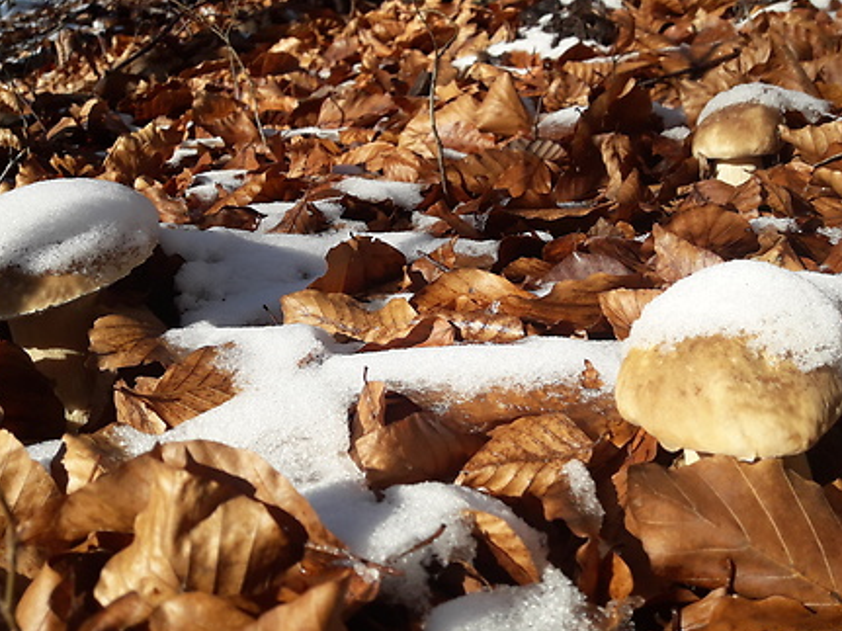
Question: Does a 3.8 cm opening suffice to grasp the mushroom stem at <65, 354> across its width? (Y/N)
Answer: Y

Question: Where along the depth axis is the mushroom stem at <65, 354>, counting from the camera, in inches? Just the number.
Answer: 14.1

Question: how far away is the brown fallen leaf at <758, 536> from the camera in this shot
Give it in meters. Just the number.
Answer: 0.240

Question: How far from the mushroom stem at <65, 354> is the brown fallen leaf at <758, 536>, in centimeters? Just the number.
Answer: 24.8

